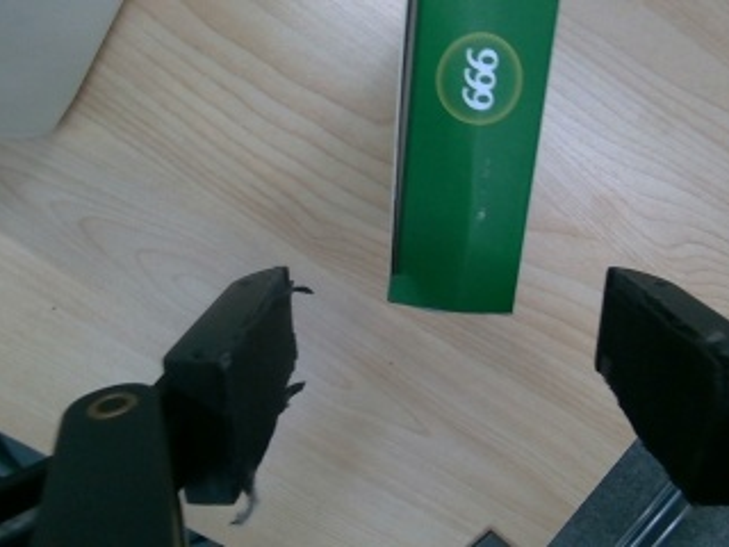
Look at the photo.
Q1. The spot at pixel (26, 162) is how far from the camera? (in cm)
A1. about 24.5 centimetres

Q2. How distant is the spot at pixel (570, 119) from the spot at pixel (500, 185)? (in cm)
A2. about 16.0 centimetres

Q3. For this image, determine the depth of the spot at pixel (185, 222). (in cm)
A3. about 24.8 centimetres

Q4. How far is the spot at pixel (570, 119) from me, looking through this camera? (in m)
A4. about 0.228 metres

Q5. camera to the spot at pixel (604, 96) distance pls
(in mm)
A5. about 225 millimetres

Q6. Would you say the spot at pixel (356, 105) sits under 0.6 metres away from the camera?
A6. yes

